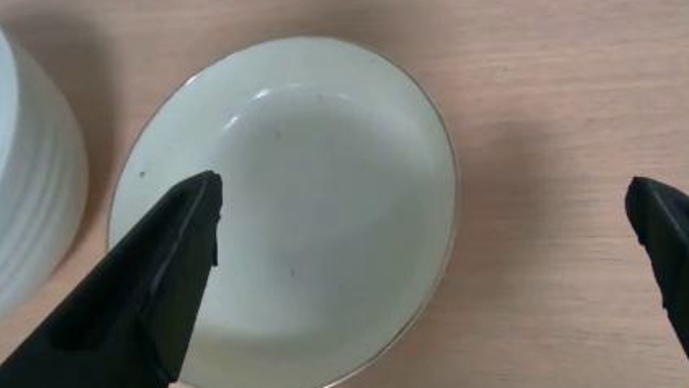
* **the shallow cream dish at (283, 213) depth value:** 24.9 centimetres
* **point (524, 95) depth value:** 23.5 centimetres
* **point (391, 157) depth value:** 24.3 centimetres
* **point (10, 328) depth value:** 27.9 centimetres
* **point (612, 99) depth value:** 22.1 centimetres
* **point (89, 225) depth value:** 28.7 centimetres
